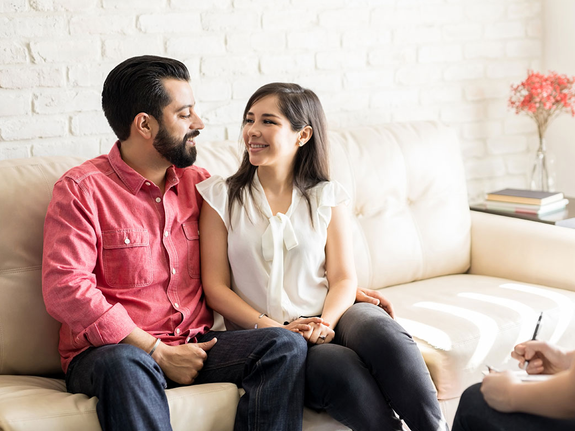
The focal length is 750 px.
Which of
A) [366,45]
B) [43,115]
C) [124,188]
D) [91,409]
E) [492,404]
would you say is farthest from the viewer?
[366,45]

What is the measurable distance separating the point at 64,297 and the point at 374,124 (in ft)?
4.81

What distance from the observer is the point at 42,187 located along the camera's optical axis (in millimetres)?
1935

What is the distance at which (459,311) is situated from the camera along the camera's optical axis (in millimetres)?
2083

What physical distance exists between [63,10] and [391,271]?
4.24ft

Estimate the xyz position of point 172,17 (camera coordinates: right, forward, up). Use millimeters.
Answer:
(-370, 2417, 638)

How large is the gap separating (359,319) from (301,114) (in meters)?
0.58

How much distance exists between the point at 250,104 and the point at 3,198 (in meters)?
0.68

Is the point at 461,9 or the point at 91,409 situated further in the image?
the point at 461,9

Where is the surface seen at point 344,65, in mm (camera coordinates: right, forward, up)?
(213, 2761, 559)

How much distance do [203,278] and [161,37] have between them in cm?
88

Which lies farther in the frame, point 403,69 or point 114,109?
point 403,69

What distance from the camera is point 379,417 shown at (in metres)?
1.67

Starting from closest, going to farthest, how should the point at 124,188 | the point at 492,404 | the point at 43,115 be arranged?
the point at 492,404 → the point at 124,188 → the point at 43,115

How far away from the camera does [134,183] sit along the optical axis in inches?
74.1

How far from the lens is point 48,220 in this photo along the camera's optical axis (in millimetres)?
1784

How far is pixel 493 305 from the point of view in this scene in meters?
2.12

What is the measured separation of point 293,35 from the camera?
2638 mm

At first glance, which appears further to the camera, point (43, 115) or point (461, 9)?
point (461, 9)

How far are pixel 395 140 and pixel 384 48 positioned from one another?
48cm

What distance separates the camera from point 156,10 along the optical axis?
239cm

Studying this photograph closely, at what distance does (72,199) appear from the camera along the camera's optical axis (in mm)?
1779

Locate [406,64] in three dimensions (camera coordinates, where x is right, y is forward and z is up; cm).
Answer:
(47, 289, 59)
